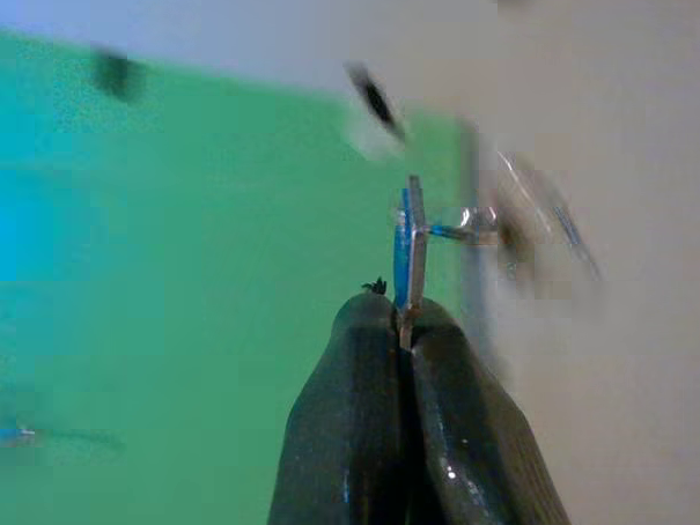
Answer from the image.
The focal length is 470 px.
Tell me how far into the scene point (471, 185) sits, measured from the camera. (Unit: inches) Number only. 16.0
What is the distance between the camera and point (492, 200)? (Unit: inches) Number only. 16.3
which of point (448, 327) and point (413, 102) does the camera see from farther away point (413, 102)
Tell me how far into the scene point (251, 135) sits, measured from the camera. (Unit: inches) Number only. 13.5
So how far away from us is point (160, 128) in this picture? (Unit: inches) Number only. 12.7
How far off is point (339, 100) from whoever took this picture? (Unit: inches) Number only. 14.5
